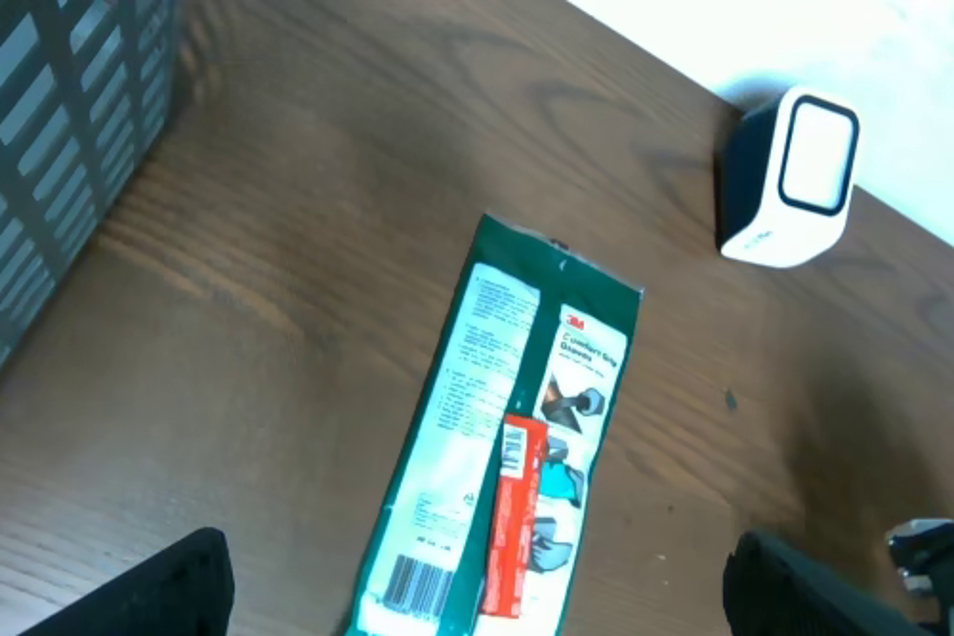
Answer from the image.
The white barcode label at (420, 581) width? [cm] Digits only.
Answer:
3.6
Which is the more distant of the green pack at (542, 316) and the white barcode label at (420, 581)?
Answer:
green pack
what depth is the red packet at (521, 449) at
[cm] Digits only.
Answer:
40.4
Tell me the distance between the red packet at (521, 449) and the green pack at (542, 316). [cm] Digits only.
Answer:
9.5
